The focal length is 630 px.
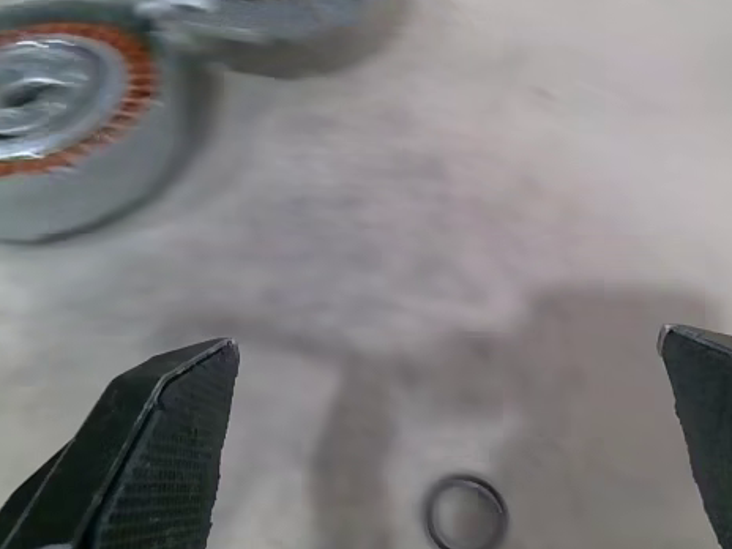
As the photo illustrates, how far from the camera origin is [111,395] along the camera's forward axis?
0.244ft

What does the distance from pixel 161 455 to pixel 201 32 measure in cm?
17.7

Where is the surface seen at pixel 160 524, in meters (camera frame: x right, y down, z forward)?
(-0.023, 0.029, 0.070)

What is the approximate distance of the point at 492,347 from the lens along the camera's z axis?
0.168 meters

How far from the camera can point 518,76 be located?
0.226m

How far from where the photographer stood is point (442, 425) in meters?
0.156

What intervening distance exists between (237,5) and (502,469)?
17.5 cm

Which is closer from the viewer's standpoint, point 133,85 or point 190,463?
point 190,463

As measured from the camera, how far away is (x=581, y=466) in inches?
5.71

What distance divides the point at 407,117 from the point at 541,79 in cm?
5.2

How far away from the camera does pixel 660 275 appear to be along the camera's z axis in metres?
0.176

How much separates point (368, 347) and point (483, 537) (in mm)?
57

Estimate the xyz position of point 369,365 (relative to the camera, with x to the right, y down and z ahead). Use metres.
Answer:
(0.001, 0.025, 0.167)

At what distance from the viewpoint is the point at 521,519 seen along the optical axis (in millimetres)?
140

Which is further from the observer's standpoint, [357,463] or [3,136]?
[3,136]

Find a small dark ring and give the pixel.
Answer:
(466, 518)

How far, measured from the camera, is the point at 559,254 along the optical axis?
0.184m

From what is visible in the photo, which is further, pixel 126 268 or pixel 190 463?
pixel 126 268

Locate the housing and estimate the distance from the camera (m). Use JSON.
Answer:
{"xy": [32, 112], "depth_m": 0.202}
